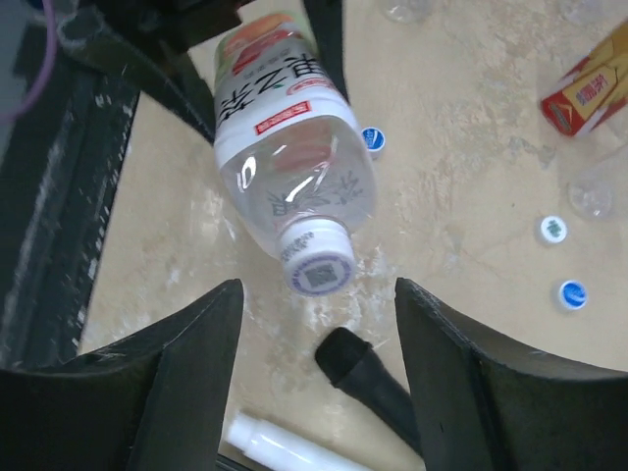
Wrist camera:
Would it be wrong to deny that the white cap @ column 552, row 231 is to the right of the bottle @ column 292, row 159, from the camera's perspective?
Yes
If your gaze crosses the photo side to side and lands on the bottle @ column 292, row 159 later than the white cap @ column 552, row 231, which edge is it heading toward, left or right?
Left
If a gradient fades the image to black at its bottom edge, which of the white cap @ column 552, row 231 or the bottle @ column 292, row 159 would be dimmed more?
The white cap
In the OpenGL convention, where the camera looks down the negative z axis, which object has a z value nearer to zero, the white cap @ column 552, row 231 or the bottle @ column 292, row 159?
The bottle
